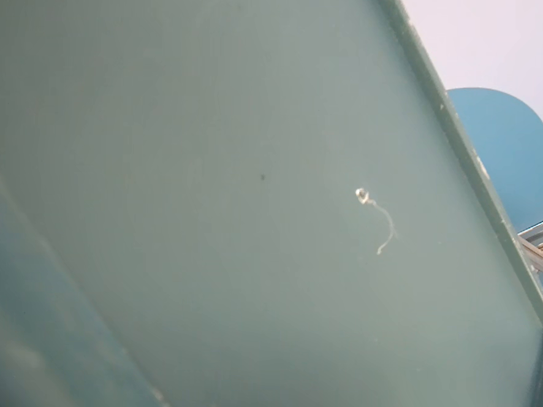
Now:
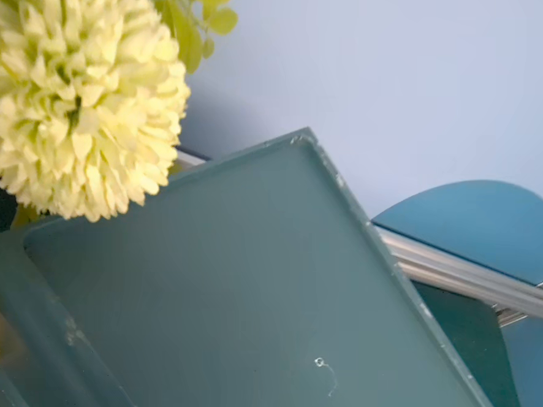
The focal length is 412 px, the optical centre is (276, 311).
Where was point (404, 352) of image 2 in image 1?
[461, 220]
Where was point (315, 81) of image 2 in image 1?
out of view
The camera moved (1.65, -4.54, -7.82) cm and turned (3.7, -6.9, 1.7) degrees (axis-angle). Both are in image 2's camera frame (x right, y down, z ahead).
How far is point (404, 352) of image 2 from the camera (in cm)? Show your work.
In image 1: (461, 220)
Lens distortion: small, but non-square pixels can throw off triangulation
Depth by eye ≈ 22.3 cm
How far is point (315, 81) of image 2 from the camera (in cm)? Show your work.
In image 1: out of view, so can't triangulate
Depth by eye ≈ 36.8 cm
